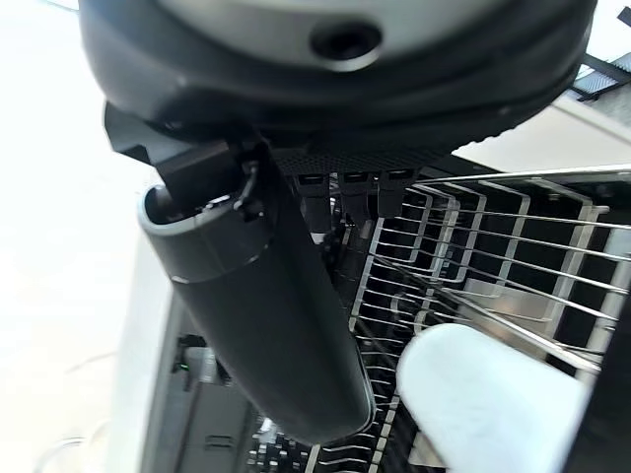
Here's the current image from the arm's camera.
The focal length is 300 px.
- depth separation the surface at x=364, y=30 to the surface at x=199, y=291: 2.4 centimetres
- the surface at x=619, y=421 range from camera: 9.3 centimetres
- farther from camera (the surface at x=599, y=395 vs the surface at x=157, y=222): the surface at x=599, y=395
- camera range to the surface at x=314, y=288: 7.4 centimetres
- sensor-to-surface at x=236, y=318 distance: 6.9 centimetres
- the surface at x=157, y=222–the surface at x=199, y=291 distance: 1.7 centimetres
